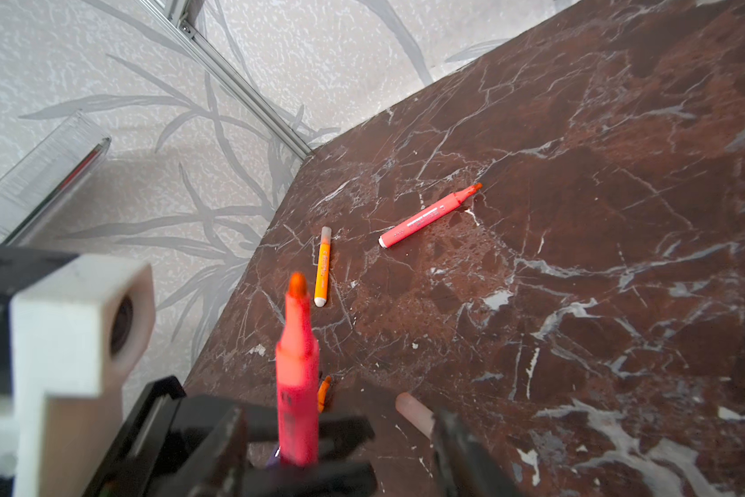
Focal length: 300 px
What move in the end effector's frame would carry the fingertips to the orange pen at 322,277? 1.5 cm to the left, 13.3 cm down and 29.1 cm forward
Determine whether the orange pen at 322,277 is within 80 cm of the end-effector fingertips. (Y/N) Y
